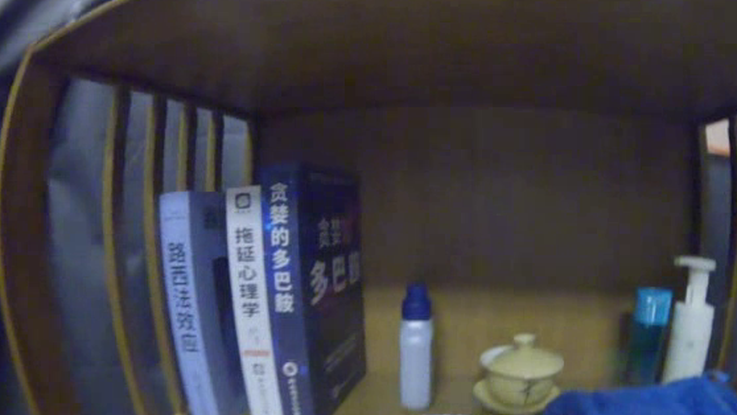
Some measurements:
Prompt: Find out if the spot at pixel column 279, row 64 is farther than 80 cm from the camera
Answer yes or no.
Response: no

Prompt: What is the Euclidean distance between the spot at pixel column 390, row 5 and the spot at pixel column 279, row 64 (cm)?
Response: 13.1

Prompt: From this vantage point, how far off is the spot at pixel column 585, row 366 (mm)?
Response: 425

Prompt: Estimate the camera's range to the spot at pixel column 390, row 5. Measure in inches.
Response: 10.1

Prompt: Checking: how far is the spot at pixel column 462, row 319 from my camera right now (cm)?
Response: 46.6

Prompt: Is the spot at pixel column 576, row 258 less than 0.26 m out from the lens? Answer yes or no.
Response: no

